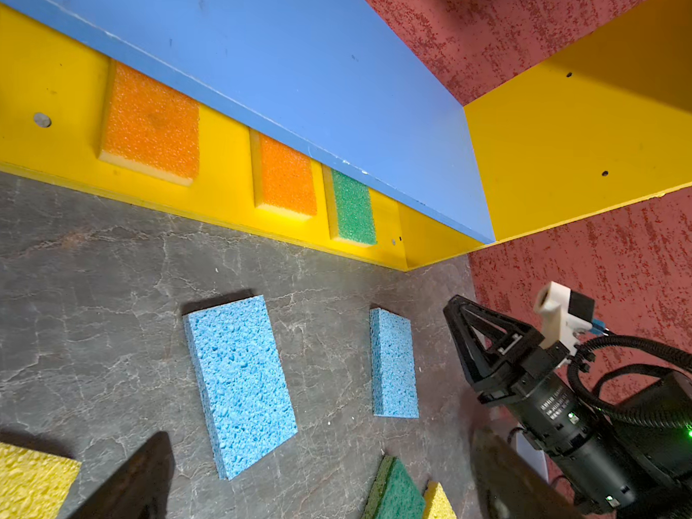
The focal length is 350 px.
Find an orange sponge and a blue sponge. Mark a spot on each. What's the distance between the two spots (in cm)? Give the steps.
Orange sponge: pixel (149, 143), depth ~ 26.5 cm
Blue sponge: pixel (228, 332), depth ~ 29.1 cm
Gap across the image ~ 15.0 cm
Depth gap = 29.1 - 26.5 = 2.6 cm
Total distance = sqrt(gap across the image**2 + depth gap**2) = sqrt(15.0**2 + 2.6**2) = 15.2 cm
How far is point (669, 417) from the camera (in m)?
0.263
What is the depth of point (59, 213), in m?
0.239
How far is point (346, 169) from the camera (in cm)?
25.7
